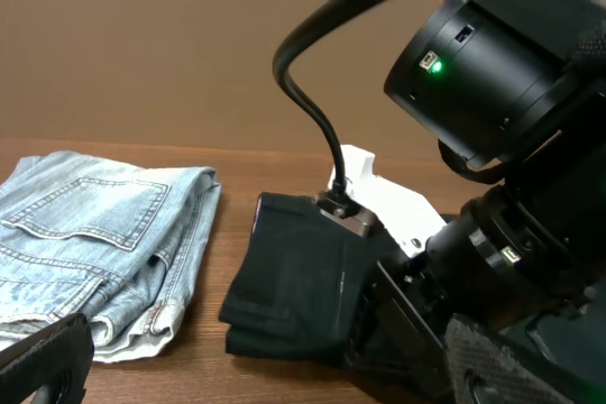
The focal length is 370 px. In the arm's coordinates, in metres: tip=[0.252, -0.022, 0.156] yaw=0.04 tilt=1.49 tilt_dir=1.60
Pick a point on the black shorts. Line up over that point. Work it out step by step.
Black shorts: pixel (292, 279)
Going straight down, the gripper lands: below the picture
Error right in the picture ≈ 0.036 m
Error up in the picture ≈ 0.186 m
Picture right, in the arm's axes = (cos(yaw), sin(yaw)) = (cos(0.04), sin(0.04)) = (0.999, 0.040)
Picture up, in the arm's axes = (-sin(yaw), cos(yaw)) = (-0.040, 0.999)
Move = error right × picture right + error up × picture up = 0.036 × (0.999, 0.040) + 0.186 × (-0.040, 0.999) = (0.029, 0.187) m
New position = tip + move = (0.252, -0.022) + (0.029, 0.187) = (0.281, 0.165) m
Distance to move = √(0.029² + 0.187²) = 0.189 m
Lined up to begin with (within 0.02 m)? 0.189 ≥ 0.02, so no
